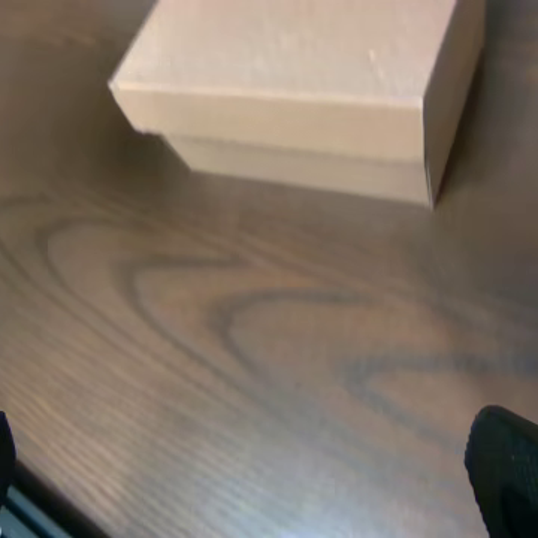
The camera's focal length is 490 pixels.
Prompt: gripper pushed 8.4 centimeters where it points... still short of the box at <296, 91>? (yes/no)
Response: yes

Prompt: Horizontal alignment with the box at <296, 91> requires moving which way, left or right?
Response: right

